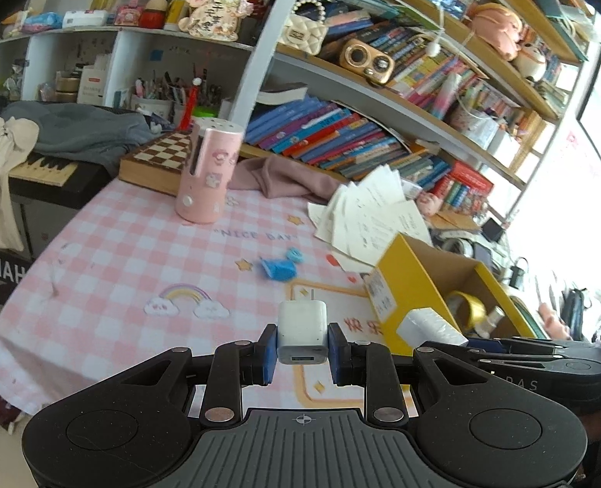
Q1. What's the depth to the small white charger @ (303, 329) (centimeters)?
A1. 12.8 cm

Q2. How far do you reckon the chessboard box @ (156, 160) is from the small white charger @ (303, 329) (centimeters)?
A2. 50.0 cm

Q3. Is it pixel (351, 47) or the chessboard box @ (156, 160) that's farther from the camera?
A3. Pixel (351, 47)

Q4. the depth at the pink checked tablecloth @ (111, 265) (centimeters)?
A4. 32.2 cm

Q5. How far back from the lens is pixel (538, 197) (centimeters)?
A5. 113.8 cm

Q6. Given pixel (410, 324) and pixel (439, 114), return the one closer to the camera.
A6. Pixel (410, 324)

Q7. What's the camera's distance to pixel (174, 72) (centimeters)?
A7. 77.5 cm

